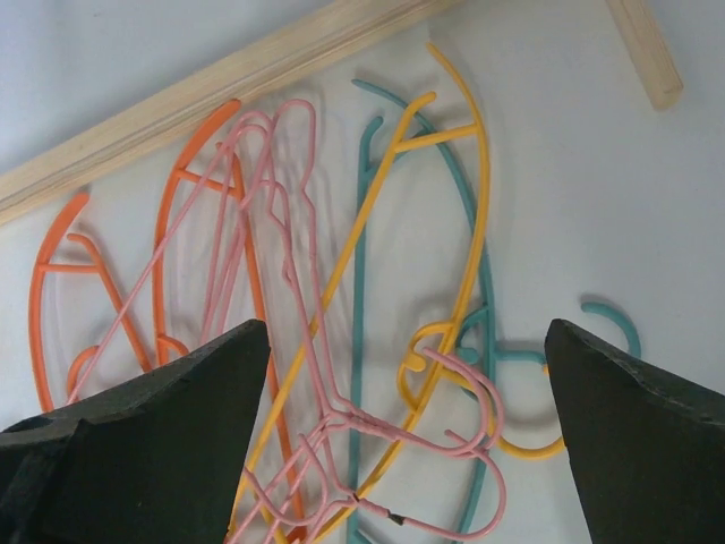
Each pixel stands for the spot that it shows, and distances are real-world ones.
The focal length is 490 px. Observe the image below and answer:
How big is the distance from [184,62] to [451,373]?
1.123ft

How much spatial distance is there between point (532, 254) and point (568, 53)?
13.6 centimetres

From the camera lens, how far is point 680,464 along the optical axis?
0.234 feet

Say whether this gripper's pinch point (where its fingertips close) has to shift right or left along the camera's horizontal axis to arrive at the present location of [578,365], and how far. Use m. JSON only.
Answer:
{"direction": "right", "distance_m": 0.040}

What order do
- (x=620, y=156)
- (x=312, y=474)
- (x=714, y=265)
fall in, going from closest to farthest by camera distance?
(x=714, y=265)
(x=620, y=156)
(x=312, y=474)

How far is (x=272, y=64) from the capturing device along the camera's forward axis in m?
0.381

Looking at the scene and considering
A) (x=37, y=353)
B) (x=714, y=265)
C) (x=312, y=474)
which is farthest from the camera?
(x=37, y=353)

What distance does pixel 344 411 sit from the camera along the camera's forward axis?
0.342 m

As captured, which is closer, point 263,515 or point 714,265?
point 714,265

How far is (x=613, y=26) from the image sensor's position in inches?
11.81

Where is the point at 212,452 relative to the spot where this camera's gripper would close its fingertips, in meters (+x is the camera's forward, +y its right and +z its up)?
(-0.038, -0.046, -0.023)

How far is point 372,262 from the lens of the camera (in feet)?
1.130

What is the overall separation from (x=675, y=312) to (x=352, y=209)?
22.0 centimetres

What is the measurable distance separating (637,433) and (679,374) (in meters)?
0.226

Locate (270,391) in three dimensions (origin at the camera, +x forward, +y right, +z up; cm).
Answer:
(36.0, -6.5, -8.6)

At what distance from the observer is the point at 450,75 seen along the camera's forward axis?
33.6 cm

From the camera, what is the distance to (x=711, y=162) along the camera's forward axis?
0.271 meters

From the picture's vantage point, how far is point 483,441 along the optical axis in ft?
0.987

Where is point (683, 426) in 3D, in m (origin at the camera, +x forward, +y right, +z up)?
(0.070, 0.049, -0.024)

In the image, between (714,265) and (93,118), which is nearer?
(714,265)

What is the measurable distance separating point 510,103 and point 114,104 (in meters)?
0.348

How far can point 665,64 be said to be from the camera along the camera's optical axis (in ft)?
0.924

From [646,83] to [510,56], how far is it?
0.293 feet

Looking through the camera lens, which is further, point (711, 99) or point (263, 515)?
point (263, 515)

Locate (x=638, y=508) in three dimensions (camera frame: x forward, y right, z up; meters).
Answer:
(0.085, 0.051, -0.044)

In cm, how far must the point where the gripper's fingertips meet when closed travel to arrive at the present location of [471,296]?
17.7

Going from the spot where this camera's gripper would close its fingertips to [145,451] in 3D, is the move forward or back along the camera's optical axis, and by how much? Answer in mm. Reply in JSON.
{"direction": "back", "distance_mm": 65}
